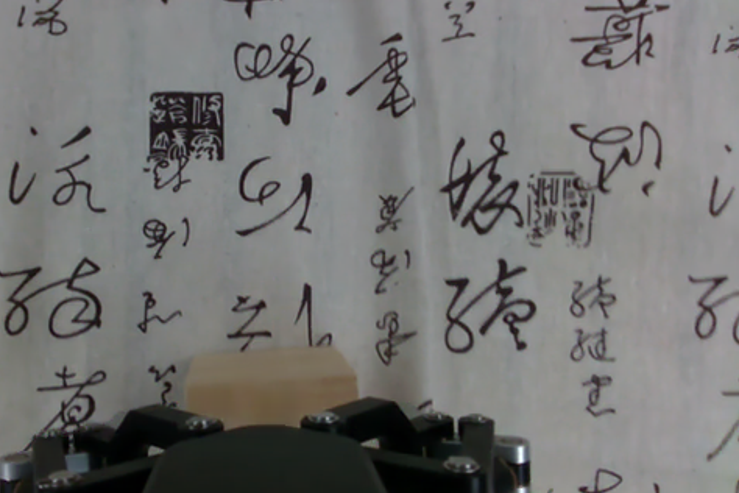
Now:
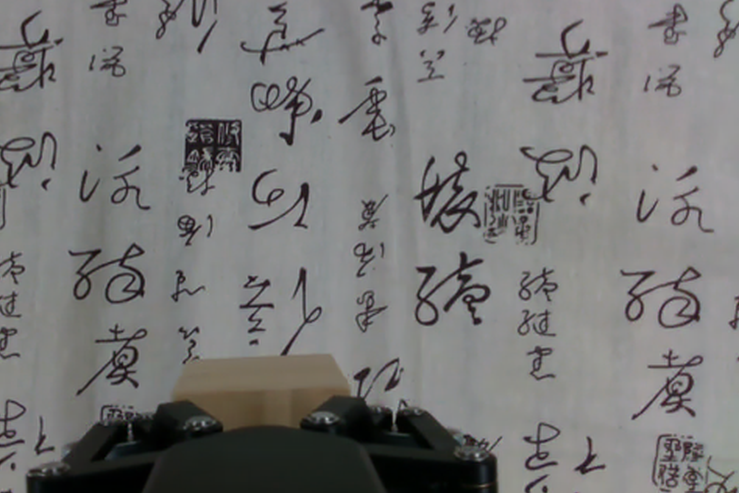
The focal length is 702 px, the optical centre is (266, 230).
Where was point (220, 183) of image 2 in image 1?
[197, 175]
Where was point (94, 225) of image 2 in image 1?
[30, 235]
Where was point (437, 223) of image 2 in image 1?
[469, 223]
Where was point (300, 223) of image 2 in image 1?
[301, 226]
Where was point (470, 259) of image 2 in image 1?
[510, 268]
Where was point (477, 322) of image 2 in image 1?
[521, 346]
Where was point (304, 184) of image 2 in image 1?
[306, 175]
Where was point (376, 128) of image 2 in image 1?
[396, 101]
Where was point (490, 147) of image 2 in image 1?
[533, 124]
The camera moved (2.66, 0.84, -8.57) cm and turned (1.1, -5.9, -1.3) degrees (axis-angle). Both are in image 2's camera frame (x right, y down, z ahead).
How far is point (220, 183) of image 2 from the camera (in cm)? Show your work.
Same point in image 1: (197, 175)
Lens distortion: small
Without the rotation = (197, 175) rotated by (-1.1, 5.9, 1.3) degrees = (271, 188)
Parallax in x = 271 − 220 = 51 px
Pixels from centre = 271 − 266 = 5 px
Depth = (focal length × move right − pixels from centre × move ahead) ÷ parallax = (702 × 2.66 − 5 × (-8.57)) ÷ 51 = (1867.32 − (-42.85)) ÷ 51 = 1910.17 ÷ 51 = 37.5 cm
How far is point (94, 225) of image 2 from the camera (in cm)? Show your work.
Same point in image 1: (30, 235)
Lens distortion: small
Without the rotation = (30, 235) rotated by (-1.1, 5.9, 1.3) degrees = (108, 244)
Parallax in y = 244 − 225 = 19 px
Pixels from centre = 244 − 230 = 14 px
Depth = (focal length × move down − pixels from centre × move ahead) ÷ parallax = (702 × 0.84 − 14 × (-8.57)) ÷ 19 = (589.68 − (-119.98)) ÷ 19 = 709.66 ÷ 19 = 37.4 cm
